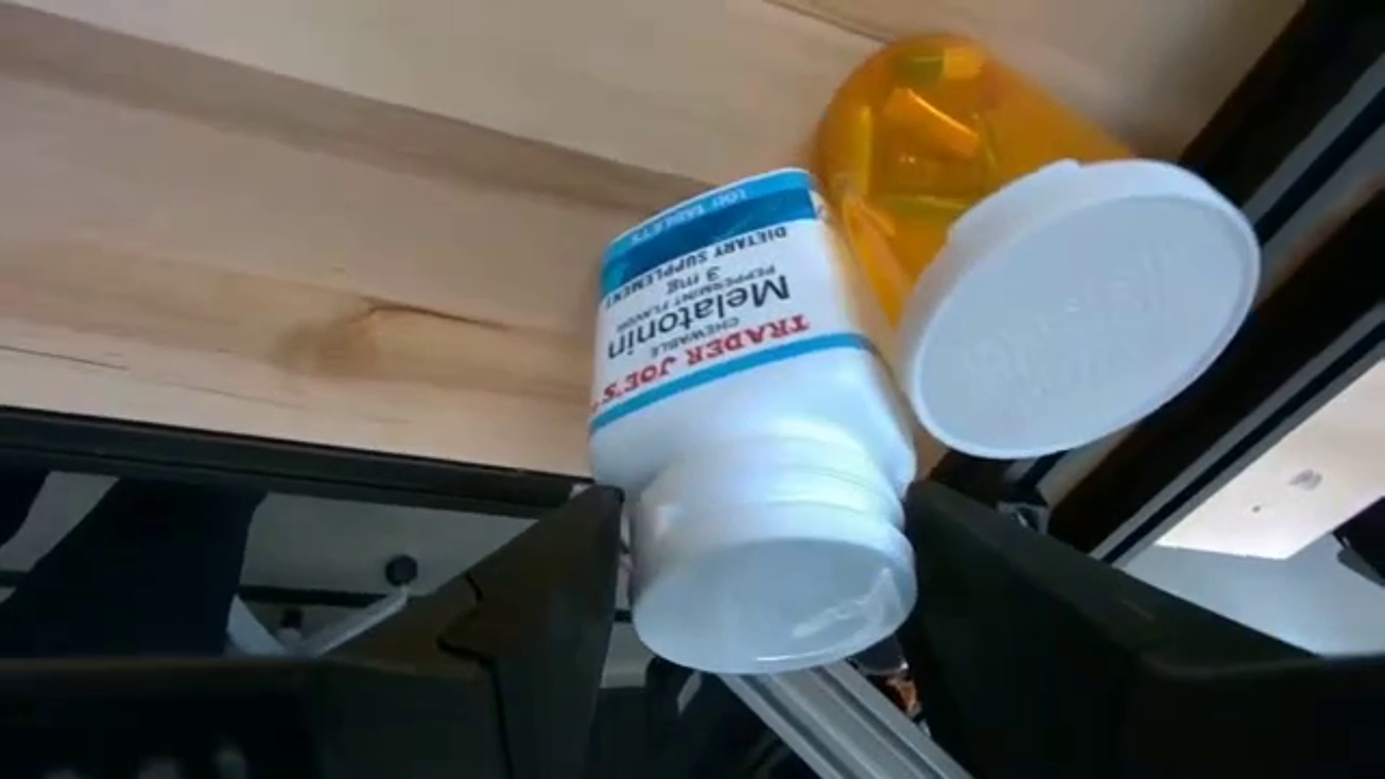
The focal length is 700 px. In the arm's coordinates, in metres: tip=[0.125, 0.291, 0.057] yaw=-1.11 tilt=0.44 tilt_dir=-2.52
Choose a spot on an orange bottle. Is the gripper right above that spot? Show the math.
Orange bottle: at (951, 150)
Spot straight below the gripper: (775, 507)
Error right in the picture ~ 0.039 m
Error up in the picture ~ 0.030 m
Picture right, in the arm's axes = (cos(yaw), sin(yaw)) = (cos(-1.11), sin(-1.11)) = (0.445, -0.896)
Picture up, in the arm's axes = (-sin(yaw), cos(yaw)) = (0.896, 0.445)
Move = error right * picture right + error up * picture up = 0.039 * (0.445, -0.896) + 0.030 * (0.896, 0.445) = (0.044, -0.022) m
New position = tip + move = (0.125, 0.291) + (0.044, -0.022) = (0.169, 0.269) m
Distance to move = sqrt(0.044**2 + (-0.022)**2) = 0.049 m
Lined up (within 0.02 m)? 0.049 >= 0.02, so no
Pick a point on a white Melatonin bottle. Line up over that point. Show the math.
White Melatonin bottle: at (726, 412)
Spot straight below the gripper: (775, 507)
Error right in the picture ~ -0.008 m
Error up in the picture ~ 0.018 m
Picture right, in the arm's axes = (cos(yaw), sin(yaw)) = (cos(-1.11), sin(-1.11)) = (0.445, -0.896)
Picture up, in the arm's axes = (-sin(yaw), cos(yaw)) = (0.896, 0.445)
Move = error right * picture right + error up * picture up = -0.008 * (0.445, -0.896) + 0.018 * (0.896, 0.445) = (0.013, 0.015) m
New position = tip + move = (0.125, 0.291) + (0.013, 0.015) = (0.138, 0.306) m
Distance to move = sqrt(0.013**2 + 0.015**2) = 0.01985 m
Lined up before moving (within 0.02 m)? 0.01985 < 0.02, so yes
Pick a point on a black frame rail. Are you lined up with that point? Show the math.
Black frame rail: at (258, 468)
Spot straight below the gripper: (775, 507)
Error right in the picture ~ -0.120 m
Error up in the picture ~ -0.048 m (measured in the arm's xy plane; from this camera angle, the point appears above the landing spot)
Picture right, in the arm's axes = (cos(yaw), sin(yaw)) = (cos(-1.11), sin(-1.11)) = (0.445, -0.896)
Picture up, in the arm's axes = (-sin(yaw), cos(yaw)) = (0.896, 0.445)
Move = error right * picture right + error up * picture up = -0.120 * (0.445, -0.896) + (-0.048) * (0.896, 0.445) = (-0.096, 0.086) m
New position = tip + move = (0.125, 0.291) + (-0.096, 0.086) = (0.029, 0.377) m
Distance to move = sqrt((-0.096)**2 + 0.086**2) = 0.129 m
Lined up (within 0.02 m)? 0.129 >= 0.02, so no
